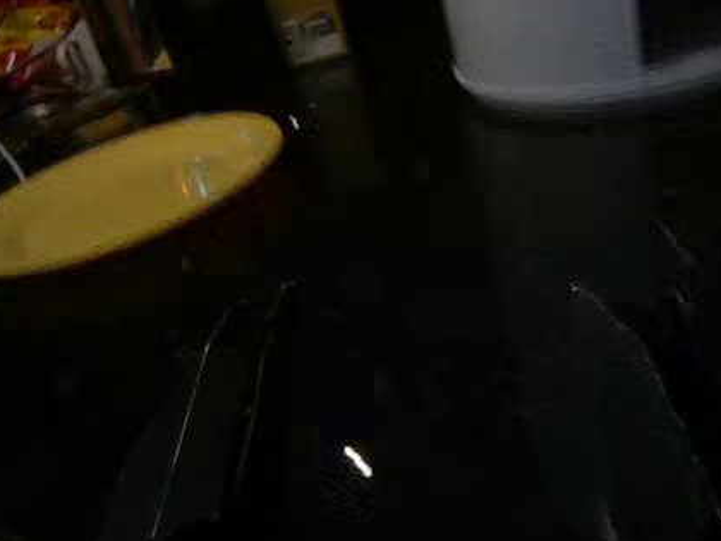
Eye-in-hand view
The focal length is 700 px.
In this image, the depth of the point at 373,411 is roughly 21.9 cm.
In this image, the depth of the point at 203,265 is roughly 34.0 cm.
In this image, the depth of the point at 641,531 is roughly 7.7 cm.
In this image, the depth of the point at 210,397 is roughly 8.0 cm.
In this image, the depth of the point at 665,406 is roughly 7.8 cm.
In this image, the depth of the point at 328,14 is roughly 63.0 cm.
